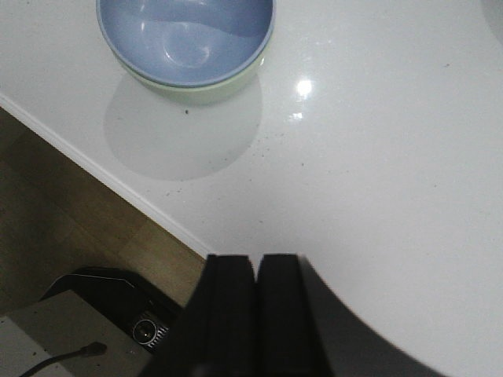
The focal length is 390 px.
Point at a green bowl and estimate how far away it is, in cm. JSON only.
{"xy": [206, 88], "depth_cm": 29.0}
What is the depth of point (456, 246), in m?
0.307
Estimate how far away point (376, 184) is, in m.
0.324
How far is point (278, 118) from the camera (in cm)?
34.6
